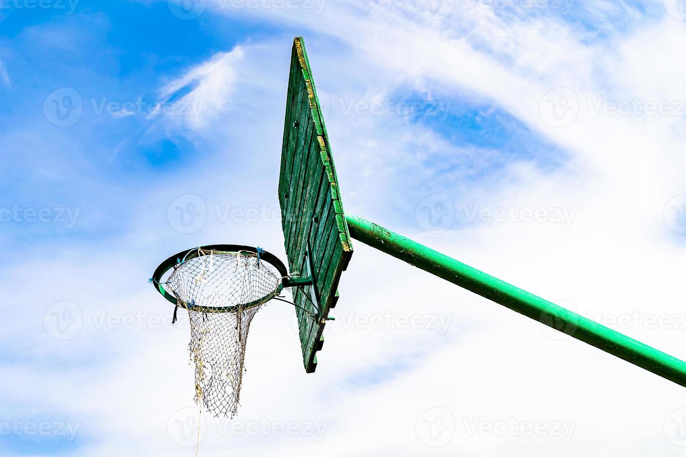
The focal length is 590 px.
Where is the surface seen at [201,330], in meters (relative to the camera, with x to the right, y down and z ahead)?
(-1.32, 0.96, 5.48)

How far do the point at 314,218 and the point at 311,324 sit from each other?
1.09 metres

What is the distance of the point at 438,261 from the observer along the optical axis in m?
4.42

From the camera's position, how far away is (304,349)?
598 cm

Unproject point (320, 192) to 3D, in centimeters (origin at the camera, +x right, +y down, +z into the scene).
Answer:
(-18, -29, 475)

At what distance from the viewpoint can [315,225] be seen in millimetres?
5066

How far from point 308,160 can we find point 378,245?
3.69ft

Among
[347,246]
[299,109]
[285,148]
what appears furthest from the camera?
[285,148]

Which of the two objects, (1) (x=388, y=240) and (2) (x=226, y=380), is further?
(2) (x=226, y=380)

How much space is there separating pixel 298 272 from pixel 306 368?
972mm

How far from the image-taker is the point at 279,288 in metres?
5.44

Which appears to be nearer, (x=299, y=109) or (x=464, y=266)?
(x=464, y=266)

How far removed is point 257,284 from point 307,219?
79 cm

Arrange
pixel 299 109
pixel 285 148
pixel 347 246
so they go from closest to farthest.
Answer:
pixel 347 246 → pixel 299 109 → pixel 285 148

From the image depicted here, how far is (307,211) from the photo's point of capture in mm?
5391

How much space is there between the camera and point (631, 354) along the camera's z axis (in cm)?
458

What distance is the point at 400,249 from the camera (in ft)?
14.6

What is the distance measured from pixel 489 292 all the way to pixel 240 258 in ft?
7.89

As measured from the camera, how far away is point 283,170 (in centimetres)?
645

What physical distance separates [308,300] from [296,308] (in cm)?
111

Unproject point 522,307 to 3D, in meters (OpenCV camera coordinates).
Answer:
(1.36, 0.60, 4.43)

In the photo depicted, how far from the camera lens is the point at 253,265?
558 centimetres

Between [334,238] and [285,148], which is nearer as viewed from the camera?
[334,238]
